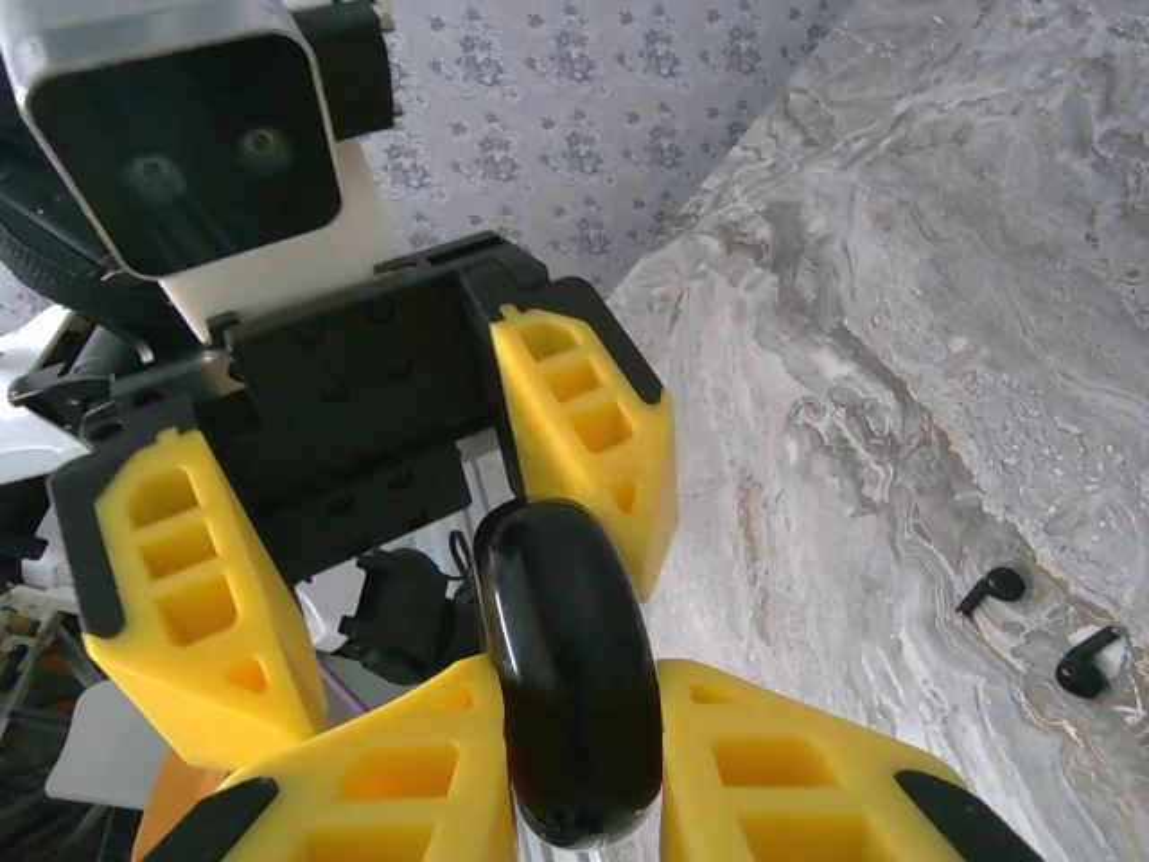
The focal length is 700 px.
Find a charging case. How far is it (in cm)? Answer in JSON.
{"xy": [566, 674], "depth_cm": 8.0}
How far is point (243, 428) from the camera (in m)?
0.16
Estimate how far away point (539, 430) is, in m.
0.14
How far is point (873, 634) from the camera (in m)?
0.36
